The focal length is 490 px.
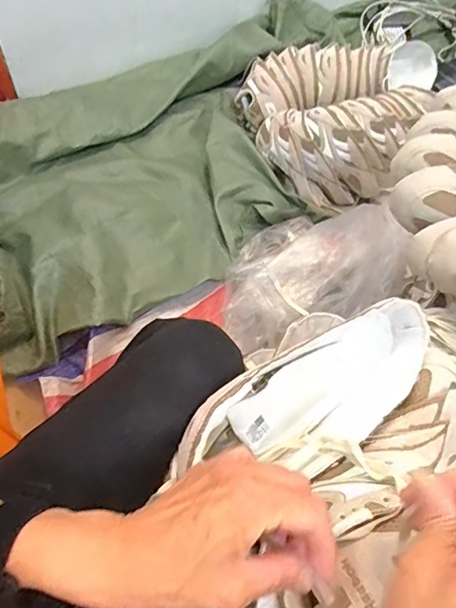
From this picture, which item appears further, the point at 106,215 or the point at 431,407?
the point at 106,215

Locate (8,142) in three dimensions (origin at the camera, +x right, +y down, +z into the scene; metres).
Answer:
(-0.455, -0.334, 1.009)

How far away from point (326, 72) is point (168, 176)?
43.6cm

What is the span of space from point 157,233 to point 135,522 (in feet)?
2.572

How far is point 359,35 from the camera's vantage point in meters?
1.400

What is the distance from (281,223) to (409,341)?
57.5cm

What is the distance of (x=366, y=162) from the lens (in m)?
1.024

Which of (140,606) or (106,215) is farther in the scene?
(106,215)

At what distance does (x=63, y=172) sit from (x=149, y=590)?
97.8cm

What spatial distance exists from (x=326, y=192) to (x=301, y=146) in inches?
4.80

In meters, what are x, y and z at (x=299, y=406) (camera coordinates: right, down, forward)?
(0.066, 0.095, 0.451)

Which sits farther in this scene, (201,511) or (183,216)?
(183,216)

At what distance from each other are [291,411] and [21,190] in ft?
2.707

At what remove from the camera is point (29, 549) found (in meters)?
0.238

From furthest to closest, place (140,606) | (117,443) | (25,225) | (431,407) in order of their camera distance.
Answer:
(25,225), (431,407), (117,443), (140,606)

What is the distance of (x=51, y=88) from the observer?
1161 mm

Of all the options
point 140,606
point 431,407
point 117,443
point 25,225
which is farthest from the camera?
point 25,225

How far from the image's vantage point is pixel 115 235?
0.952 meters

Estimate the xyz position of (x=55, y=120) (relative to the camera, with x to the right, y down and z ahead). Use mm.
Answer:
(-371, -396, 1049)

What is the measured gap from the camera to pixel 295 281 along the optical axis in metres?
0.873

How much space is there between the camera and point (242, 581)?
246mm

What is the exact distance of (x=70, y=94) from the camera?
1093 mm

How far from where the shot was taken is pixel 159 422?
38.8cm
